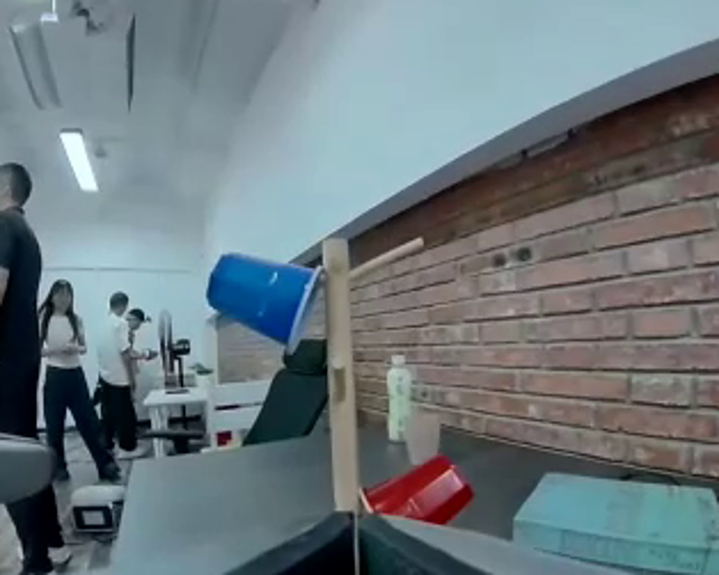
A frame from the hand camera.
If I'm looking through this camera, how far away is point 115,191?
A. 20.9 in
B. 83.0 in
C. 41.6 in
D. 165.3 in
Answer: D
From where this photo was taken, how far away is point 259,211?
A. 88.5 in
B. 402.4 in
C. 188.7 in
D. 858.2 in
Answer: A
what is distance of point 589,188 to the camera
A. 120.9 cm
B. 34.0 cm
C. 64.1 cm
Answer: C
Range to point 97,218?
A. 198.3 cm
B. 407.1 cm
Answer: B
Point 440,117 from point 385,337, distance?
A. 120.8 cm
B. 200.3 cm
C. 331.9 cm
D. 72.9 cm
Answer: D
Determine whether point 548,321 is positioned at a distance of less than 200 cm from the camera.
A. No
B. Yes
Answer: B
